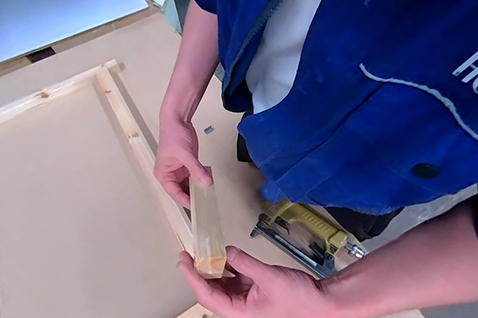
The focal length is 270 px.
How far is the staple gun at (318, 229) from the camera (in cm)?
53.8
